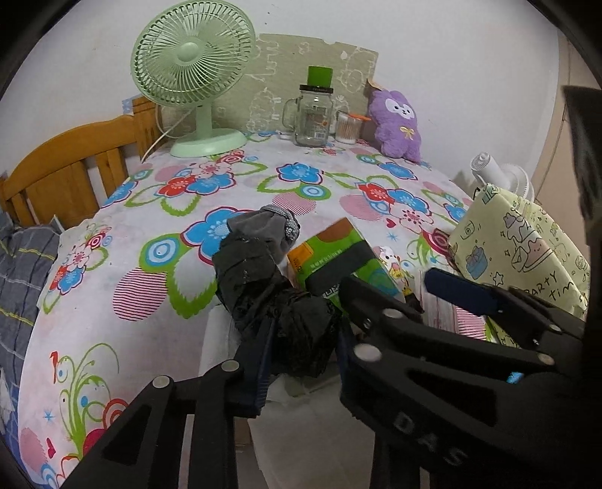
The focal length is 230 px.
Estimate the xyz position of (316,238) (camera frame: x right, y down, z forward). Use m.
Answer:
(0.009, -0.017, 0.161)

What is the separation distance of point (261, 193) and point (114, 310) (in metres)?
0.219

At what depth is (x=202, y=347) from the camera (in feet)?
0.452

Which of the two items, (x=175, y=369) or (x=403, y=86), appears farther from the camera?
(x=403, y=86)

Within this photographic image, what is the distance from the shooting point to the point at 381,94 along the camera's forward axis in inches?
18.06

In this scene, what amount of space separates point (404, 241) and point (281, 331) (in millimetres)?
195

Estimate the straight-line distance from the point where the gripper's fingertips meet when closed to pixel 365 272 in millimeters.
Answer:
48

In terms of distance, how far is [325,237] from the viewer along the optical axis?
158 mm

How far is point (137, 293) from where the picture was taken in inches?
6.23

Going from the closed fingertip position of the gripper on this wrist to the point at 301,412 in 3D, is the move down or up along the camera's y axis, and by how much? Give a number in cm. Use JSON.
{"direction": "down", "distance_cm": 5.3}

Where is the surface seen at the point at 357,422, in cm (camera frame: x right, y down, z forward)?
(3.2, 9.6, 11.2)

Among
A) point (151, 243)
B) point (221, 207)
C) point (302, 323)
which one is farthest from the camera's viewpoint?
point (221, 207)

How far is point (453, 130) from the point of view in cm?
58.4

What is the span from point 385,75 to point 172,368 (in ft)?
2.437

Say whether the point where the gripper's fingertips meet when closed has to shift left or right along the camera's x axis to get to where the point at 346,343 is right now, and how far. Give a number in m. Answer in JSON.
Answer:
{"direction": "right", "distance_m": 0.017}

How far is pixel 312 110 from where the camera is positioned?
0.398m

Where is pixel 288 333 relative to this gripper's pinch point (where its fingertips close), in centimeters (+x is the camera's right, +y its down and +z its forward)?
(-0.7, -0.1, -2.4)

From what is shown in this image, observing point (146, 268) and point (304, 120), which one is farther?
point (304, 120)

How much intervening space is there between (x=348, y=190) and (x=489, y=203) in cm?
19.6

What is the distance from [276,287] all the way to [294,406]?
0.236 feet

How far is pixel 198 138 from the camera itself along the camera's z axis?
0.404 metres

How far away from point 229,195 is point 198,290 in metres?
0.151

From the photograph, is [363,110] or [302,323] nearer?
[302,323]

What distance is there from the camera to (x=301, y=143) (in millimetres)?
449

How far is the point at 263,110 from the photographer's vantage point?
49.4cm

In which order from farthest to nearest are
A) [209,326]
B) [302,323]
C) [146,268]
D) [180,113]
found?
[180,113], [146,268], [209,326], [302,323]

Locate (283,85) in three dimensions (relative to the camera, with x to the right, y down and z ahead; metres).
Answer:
(-0.050, -0.443, 0.454)
